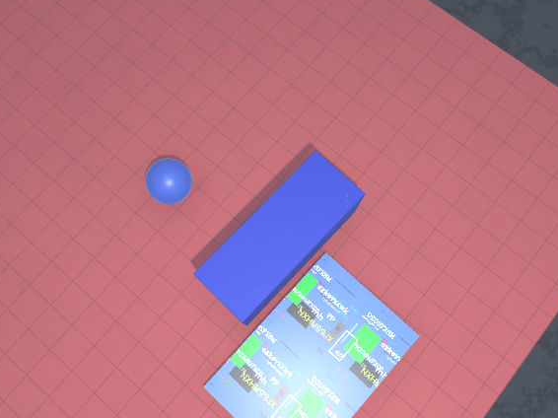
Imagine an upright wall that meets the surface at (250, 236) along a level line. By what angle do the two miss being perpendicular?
0°
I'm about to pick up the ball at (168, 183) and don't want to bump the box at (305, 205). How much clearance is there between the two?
8.8cm
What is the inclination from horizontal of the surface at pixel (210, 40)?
0°
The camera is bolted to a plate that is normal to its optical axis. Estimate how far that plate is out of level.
15°
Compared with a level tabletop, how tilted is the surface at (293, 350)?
0°
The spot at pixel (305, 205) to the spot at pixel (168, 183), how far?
16.6cm
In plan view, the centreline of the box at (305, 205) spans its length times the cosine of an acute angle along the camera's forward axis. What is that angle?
44°
